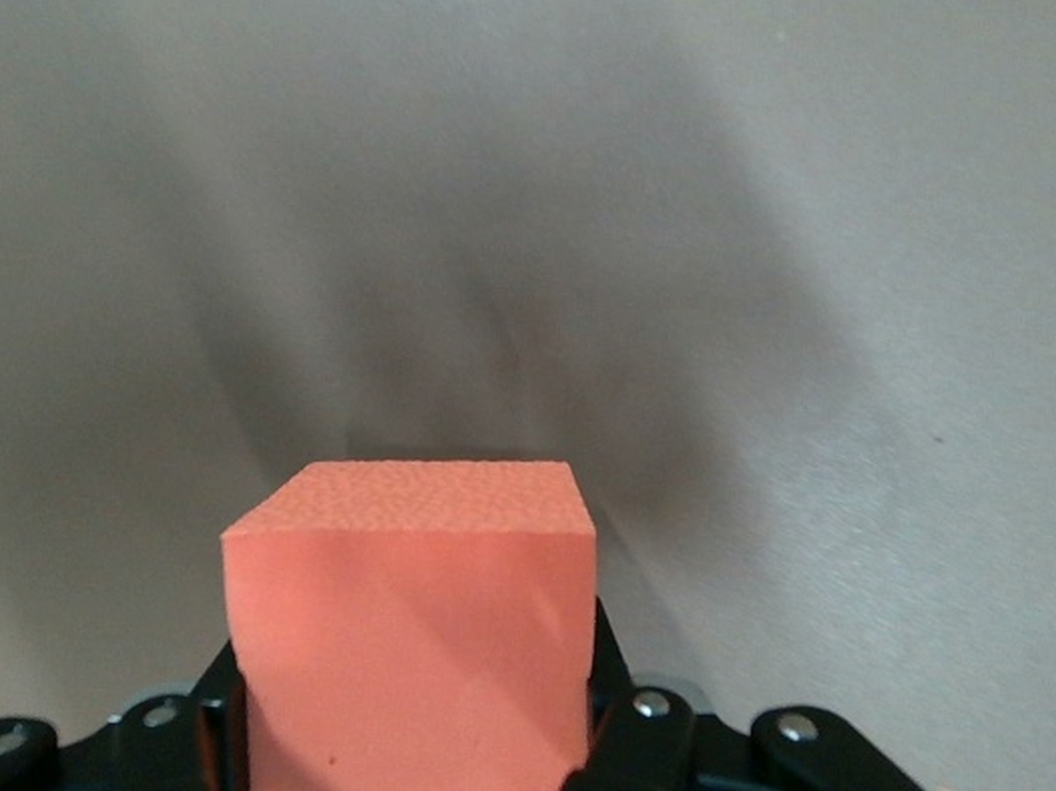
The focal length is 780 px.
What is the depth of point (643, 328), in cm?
19.1
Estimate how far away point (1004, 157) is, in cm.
17.1
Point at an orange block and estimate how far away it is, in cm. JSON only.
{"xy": [410, 607], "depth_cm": 11.9}
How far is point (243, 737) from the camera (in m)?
0.126
